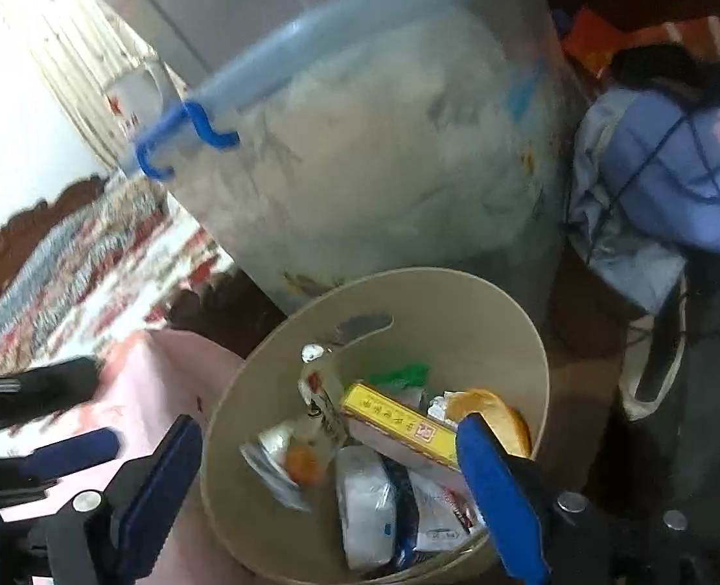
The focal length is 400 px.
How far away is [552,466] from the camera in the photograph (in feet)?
1.044

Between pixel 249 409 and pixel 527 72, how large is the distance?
0.398m

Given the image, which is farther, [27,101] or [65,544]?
[27,101]

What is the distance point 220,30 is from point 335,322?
0.305m

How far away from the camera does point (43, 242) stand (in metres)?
1.715

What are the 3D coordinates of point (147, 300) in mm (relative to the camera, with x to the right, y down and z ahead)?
(-433, 10, 737)

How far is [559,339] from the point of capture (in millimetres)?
417

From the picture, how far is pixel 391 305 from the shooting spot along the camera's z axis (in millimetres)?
298

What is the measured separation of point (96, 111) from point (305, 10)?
204.8 cm

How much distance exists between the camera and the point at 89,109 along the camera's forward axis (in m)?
1.659

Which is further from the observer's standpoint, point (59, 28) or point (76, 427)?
point (59, 28)

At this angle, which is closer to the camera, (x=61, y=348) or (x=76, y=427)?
(x=76, y=427)

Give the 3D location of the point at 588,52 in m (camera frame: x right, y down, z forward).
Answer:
(0.483, -0.504, 0.620)

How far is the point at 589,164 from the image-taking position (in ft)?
1.340

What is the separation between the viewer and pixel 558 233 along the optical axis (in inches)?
17.51

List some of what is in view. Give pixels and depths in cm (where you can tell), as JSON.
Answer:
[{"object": "wrapper", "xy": [293, 457]}, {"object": "yellow box", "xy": [397, 422], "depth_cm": 22.6}]

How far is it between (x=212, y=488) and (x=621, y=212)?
1.645 ft

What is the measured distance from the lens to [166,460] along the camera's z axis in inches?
3.24
